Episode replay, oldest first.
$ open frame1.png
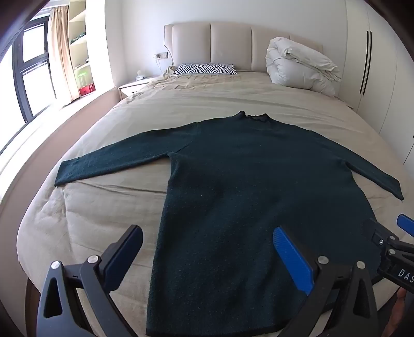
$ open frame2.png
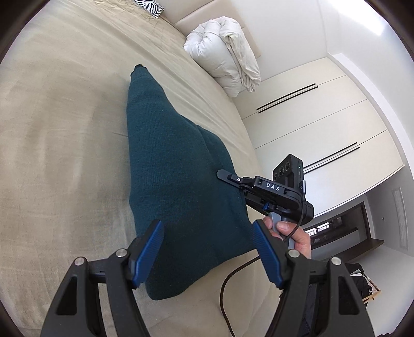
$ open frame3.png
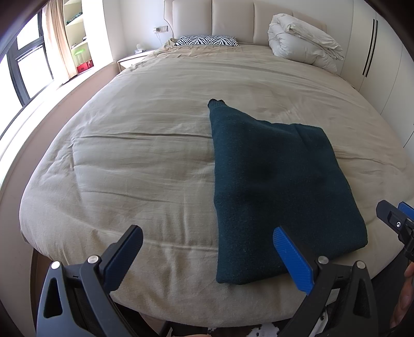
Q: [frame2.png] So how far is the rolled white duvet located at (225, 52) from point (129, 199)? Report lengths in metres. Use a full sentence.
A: A straight line from the rolled white duvet located at (225, 52) to point (129, 199) would be 1.167 m long.
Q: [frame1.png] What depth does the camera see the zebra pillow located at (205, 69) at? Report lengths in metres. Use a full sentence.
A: The distance from the camera to the zebra pillow located at (205, 69) is 1.323 m.
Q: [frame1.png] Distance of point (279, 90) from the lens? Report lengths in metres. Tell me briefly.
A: Looking through the camera, point (279, 90) is about 0.929 m away.
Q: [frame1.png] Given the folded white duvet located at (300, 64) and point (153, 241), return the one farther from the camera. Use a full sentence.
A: Looking at the folded white duvet located at (300, 64) and point (153, 241), the one further back is the folded white duvet located at (300, 64).
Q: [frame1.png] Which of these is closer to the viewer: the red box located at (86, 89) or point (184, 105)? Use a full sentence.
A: Between point (184, 105) and the red box located at (86, 89), the nearer to the camera turns out to be point (184, 105).
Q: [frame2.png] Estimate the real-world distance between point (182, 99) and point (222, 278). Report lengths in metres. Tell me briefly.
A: The estimated distance from point (222, 278) to point (182, 99) is 0.469 m.
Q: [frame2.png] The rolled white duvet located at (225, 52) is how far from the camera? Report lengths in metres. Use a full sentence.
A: The rolled white duvet located at (225, 52) lies at roughly 0.855 m from the camera.
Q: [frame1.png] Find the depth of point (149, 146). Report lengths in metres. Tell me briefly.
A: The distance from the camera to point (149, 146) is 0.395 m.
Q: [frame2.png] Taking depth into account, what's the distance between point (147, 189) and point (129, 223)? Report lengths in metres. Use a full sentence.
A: Point (129, 223) lies at a distance from point (147, 189) of about 0.049 m.
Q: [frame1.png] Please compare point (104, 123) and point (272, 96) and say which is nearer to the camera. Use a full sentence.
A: Between point (104, 123) and point (272, 96), the one closer to the camera is point (104, 123).
